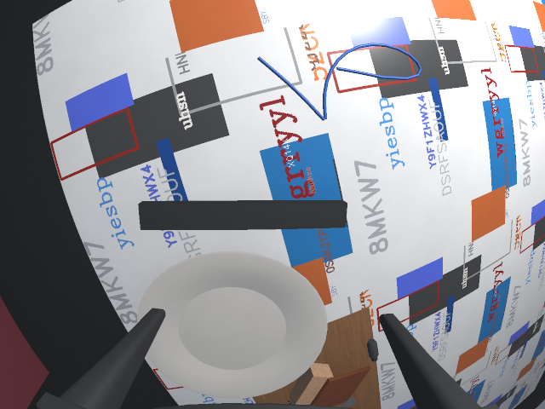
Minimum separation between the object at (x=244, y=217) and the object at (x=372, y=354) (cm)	19.8 cm
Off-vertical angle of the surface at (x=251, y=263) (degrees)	75 degrees
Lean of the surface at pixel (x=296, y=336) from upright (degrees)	73 degrees
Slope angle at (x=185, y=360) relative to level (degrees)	18 degrees
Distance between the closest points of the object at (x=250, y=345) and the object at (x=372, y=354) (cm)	7.9 cm
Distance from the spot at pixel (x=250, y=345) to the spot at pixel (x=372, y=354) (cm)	18.7 cm
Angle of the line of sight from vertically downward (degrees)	15 degrees
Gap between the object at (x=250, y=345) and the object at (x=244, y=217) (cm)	2.3 cm
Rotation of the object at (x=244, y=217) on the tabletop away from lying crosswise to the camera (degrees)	1 degree
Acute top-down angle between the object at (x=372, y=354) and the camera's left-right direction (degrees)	72 degrees
